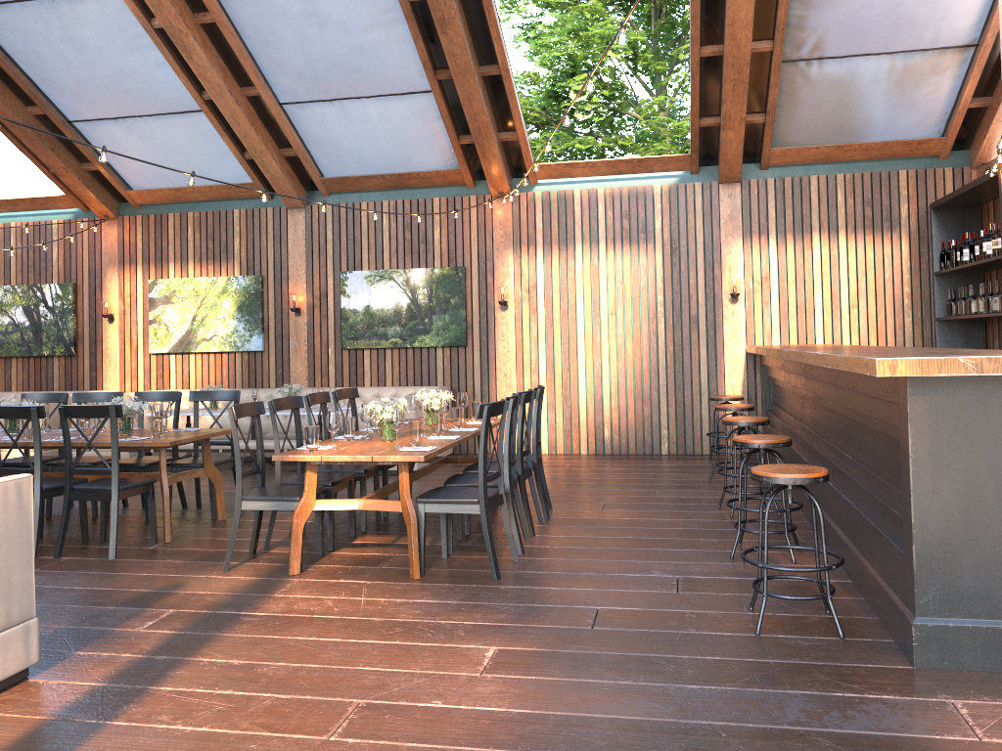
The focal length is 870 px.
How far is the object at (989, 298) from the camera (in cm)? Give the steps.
Endpoints: (989, 280), (990, 313)
True span ~ 31.0 cm
Span in pixels = sqrt((990 - 989)**2 + (313 - 280)**2) = 33 px
Distance from the camera = focal length * true span / span in pixels = 870 * 31.0 / 33 = 817.3 cm
